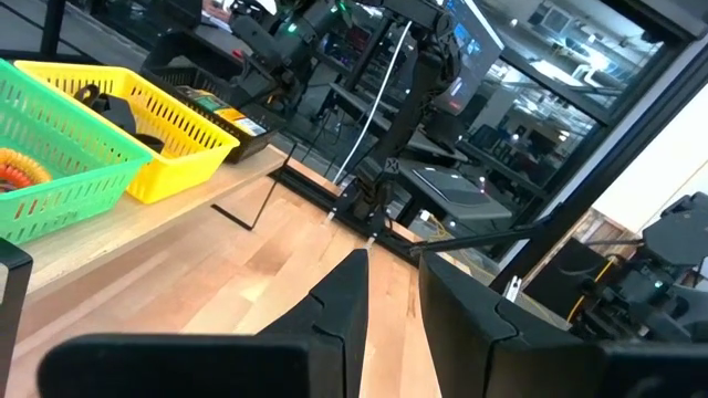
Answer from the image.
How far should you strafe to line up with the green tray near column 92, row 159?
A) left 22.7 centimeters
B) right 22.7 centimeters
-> A)
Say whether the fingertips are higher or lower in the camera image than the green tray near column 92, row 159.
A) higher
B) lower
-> B)
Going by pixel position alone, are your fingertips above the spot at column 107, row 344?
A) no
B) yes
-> B)
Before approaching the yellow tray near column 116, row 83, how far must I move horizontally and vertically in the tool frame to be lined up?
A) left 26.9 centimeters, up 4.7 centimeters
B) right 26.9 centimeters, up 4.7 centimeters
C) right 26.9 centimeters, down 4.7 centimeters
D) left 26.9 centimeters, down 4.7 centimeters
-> A)
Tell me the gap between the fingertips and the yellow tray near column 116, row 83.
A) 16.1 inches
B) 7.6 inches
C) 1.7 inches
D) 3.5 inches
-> A)
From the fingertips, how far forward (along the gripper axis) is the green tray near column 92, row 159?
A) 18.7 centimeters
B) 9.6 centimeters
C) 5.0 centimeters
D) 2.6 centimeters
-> A)
